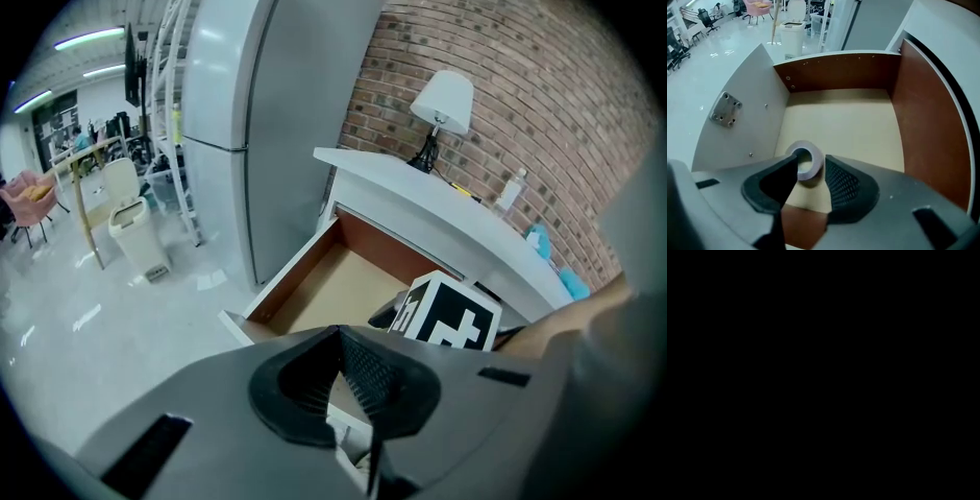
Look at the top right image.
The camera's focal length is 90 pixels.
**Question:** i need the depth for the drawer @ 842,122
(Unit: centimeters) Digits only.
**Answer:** 19.7

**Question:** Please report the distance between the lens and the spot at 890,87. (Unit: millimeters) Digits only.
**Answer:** 185

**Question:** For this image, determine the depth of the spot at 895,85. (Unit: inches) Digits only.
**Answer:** 6.5

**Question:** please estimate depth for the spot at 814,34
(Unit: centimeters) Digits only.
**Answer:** 75.0

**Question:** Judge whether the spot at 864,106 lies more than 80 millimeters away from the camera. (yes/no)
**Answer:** Yes.

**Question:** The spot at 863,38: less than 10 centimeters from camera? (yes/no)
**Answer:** No.

